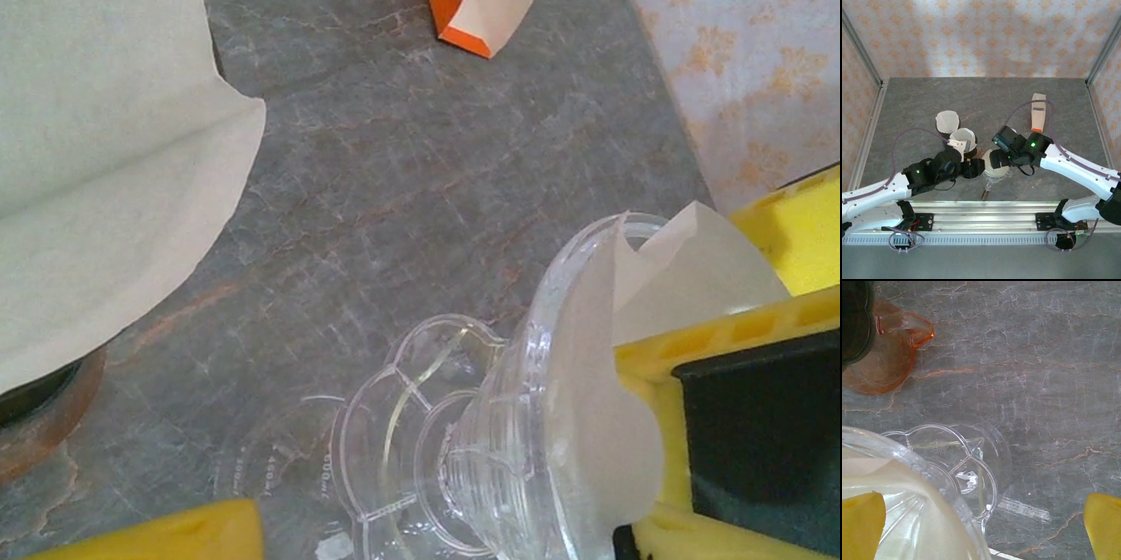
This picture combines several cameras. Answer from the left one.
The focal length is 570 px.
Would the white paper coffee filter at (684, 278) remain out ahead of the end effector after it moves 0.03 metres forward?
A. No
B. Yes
B.
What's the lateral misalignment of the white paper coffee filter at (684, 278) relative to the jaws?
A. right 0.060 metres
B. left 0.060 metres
A.
